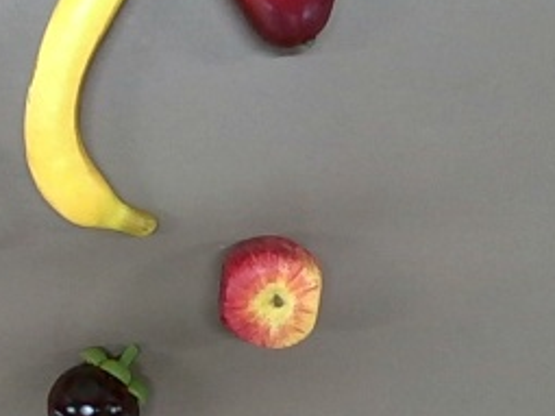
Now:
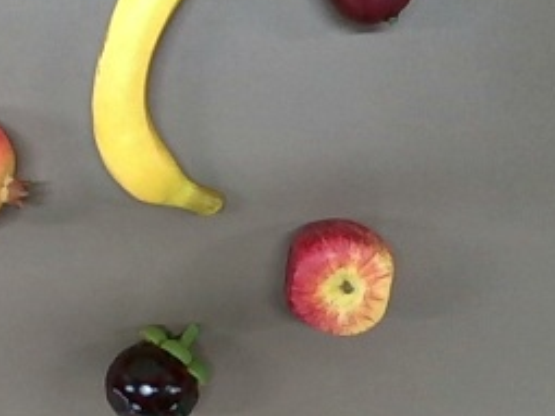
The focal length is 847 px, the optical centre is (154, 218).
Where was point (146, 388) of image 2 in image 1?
[88, 409]
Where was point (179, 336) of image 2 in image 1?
[119, 356]
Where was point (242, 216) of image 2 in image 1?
[175, 236]
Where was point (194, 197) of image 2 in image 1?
[128, 219]
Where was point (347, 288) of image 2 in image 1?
[277, 302]
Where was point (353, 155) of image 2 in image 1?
[280, 174]
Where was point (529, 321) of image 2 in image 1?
[455, 327]
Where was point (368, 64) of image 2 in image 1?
[290, 85]
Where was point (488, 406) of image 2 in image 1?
[420, 412]
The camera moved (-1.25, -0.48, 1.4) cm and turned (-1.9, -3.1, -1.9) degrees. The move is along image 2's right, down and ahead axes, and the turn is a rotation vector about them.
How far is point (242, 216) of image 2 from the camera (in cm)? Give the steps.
Same point in image 1: (175, 236)
Lens distortion: small
Corrected for the turn = (175, 236) rotated by (1.9, 3.1, 1.9) degrees = (221, 209)
Disparity in x = 221 - 242 = -21 px
Pixels from centre = 221 - 154 = 67 px
Depth = (focal length × move right - pixels from centre × move ahead) / disparity = (847 × (-1.25) - 67 × 1.4) / (-21) = (-1058.75 - 93.8) / (-21) = -1152.55 / (-21) = 54.9 cm
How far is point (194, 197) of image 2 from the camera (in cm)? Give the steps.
Same point in image 1: (128, 219)
Lens distortion: small
Corrected for the turn = (128, 219) rotated by (1.9, 3.1, 1.9) degrees = (174, 191)
Disparity in x = 174 - 194 = -20 px
Pixels from centre = 174 - 154 = 20 px
Depth = (focal length × move right - pixels from centre × move ahead) / disparity = (847 × (-1.25) - 20 × 1.4) / (-20) = (-1058.75 - 28) / (-20) = -1086.75 / (-20) = 54.3 cm
